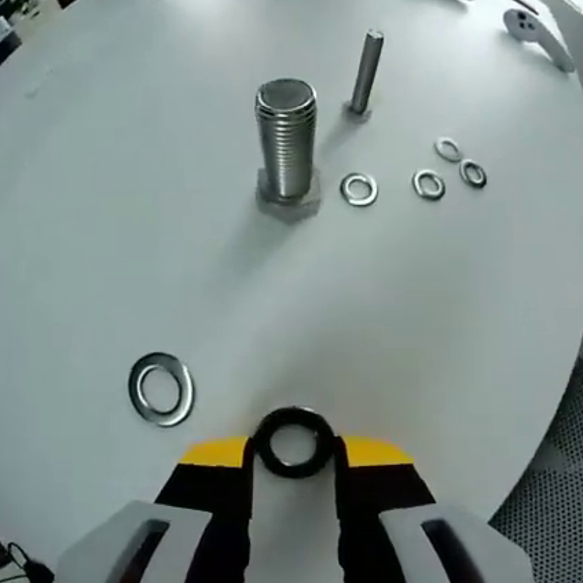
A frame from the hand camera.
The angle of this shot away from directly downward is 10°.
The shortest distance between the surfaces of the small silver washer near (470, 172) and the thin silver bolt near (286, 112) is 96 millimetres.
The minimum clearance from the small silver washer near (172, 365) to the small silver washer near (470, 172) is 183 millimetres.
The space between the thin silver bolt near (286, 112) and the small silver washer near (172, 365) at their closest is 85 millimetres.
